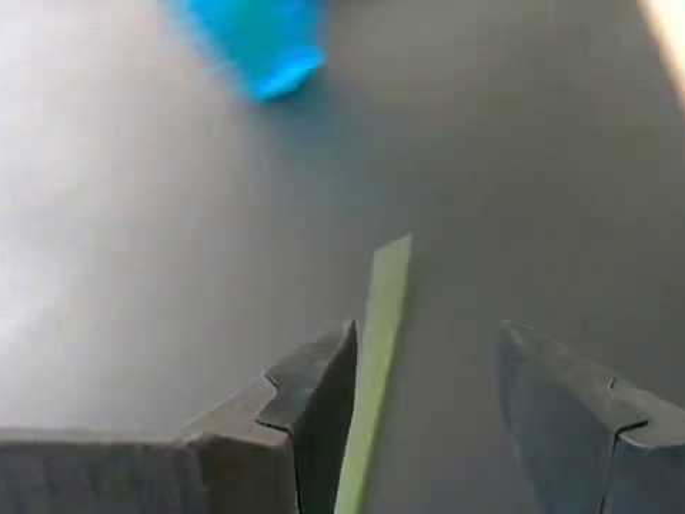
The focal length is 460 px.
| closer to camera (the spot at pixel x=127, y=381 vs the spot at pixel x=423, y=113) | The spot at pixel x=127, y=381 |
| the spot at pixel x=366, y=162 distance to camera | 29.0 centimeters |
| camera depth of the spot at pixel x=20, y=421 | 25.6 centimeters |
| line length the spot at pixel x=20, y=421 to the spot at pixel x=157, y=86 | 26.3 centimeters |
